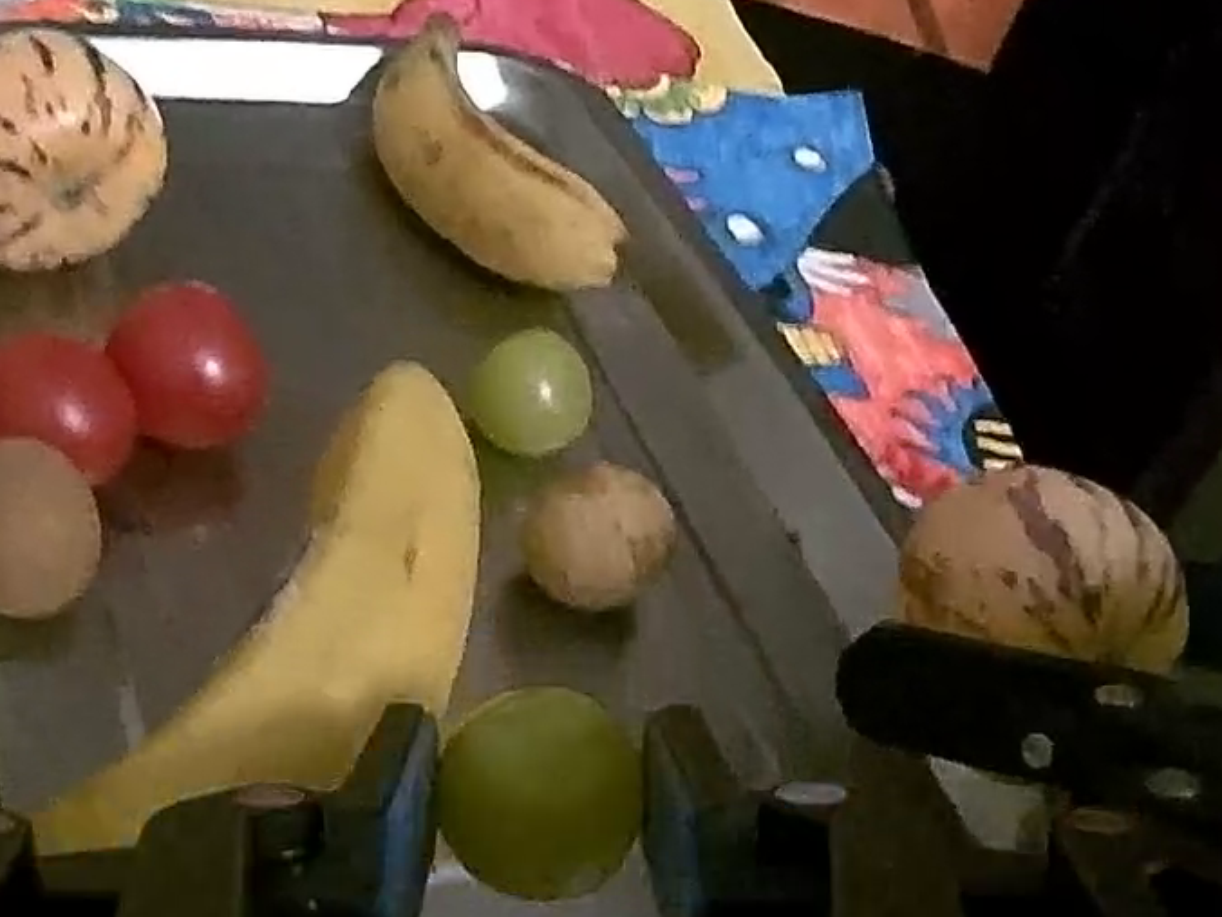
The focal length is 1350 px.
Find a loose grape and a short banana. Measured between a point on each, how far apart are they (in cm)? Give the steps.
Loose grape: pixel (530, 391), depth ≈ 27.5 cm
Short banana: pixel (498, 189), depth ≈ 32.0 cm
Offset in the image plane ≈ 5.0 cm
Depth offset = 32.0 − 27.5 = 4.5 cm
Distance = √(offset in the image plane² + depth offset²) = √(5.0² + 4.5²) = 6.7 cm
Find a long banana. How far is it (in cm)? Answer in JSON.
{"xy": [344, 608], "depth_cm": 19.5}
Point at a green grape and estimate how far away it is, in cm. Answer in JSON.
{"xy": [541, 791], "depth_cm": 14.3}
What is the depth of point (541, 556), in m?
0.247
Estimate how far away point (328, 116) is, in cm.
37.4
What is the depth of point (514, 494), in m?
0.275
